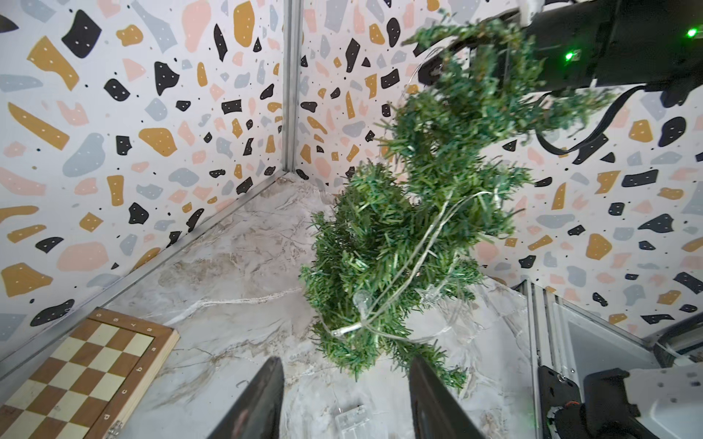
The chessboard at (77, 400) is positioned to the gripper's left.
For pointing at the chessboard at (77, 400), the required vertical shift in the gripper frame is down.
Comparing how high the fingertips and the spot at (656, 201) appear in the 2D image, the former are lower.
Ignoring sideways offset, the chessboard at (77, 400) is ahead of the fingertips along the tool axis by 115 mm.
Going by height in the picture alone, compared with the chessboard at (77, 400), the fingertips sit higher.
